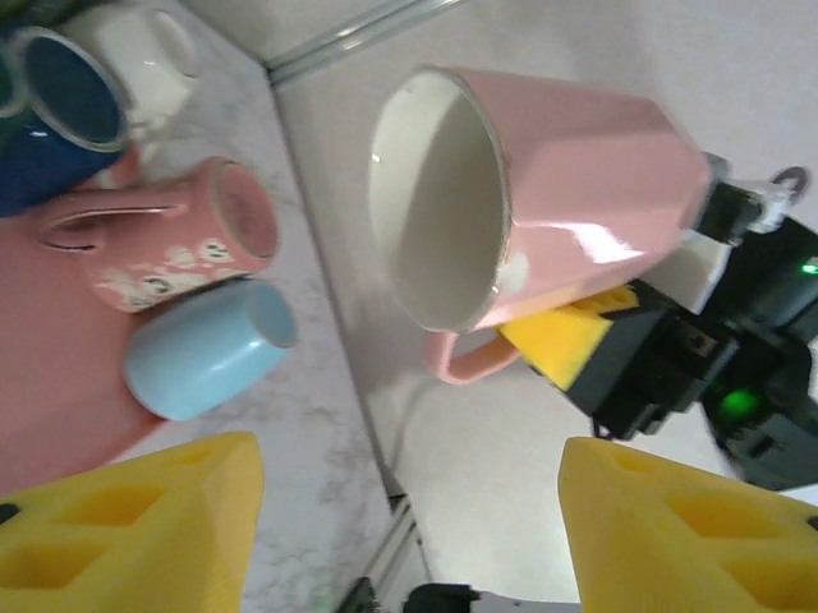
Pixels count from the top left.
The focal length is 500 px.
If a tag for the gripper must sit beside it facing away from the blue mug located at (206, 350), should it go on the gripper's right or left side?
right
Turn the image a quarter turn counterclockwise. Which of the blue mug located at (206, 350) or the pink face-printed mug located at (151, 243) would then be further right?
the blue mug
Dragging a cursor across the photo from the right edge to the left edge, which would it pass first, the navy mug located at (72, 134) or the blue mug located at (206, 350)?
the blue mug
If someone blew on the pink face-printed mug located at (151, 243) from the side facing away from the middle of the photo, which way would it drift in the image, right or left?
right
